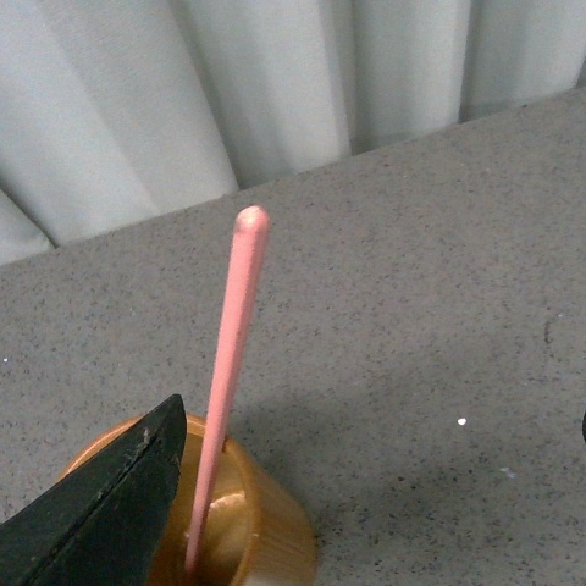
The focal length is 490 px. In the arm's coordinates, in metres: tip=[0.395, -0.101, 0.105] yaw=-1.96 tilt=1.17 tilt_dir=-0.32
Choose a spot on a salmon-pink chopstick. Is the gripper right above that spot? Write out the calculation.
Salmon-pink chopstick: at (252, 226)
Going straight down, the gripper lands at: (405, 561)
Gap right in the picture: about -0.026 m
Gap up in the picture: about 0.042 m
Picture right, in the arm's axes = (cos(yaw), sin(yaw)) = (cos(-1.96), sin(-1.96)) = (-0.379, -0.925)
Picture up, in the arm's axes = (-sin(yaw), cos(yaw)) = (0.925, -0.379)
Move = gap right * picture right + gap up * picture up = -0.026 * (-0.379, -0.925) + 0.042 * (0.925, -0.379) = (0.049, 0.008) m
New position = tip + move = (0.395, -0.101) + (0.049, 0.008) = (0.444, -0.093) m
Length of the move = sqrt(0.049^2 + 0.008^2) = 0.050 m
Lined up (within 0.02 m)? 0.050 >= 0.02, so no
